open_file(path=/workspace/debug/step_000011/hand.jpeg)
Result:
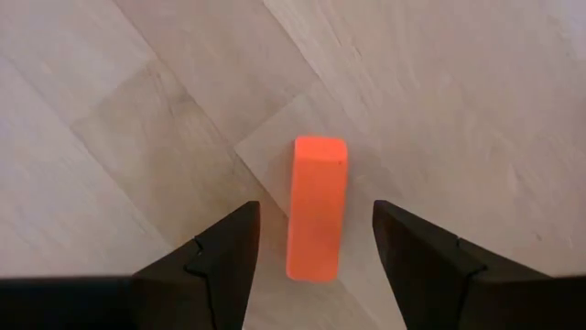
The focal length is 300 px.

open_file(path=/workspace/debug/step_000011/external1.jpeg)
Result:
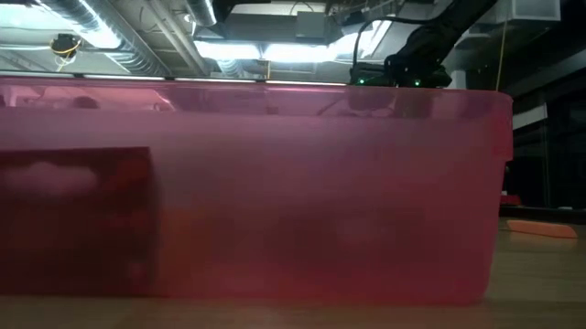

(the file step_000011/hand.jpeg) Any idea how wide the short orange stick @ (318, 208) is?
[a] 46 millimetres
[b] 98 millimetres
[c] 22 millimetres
c
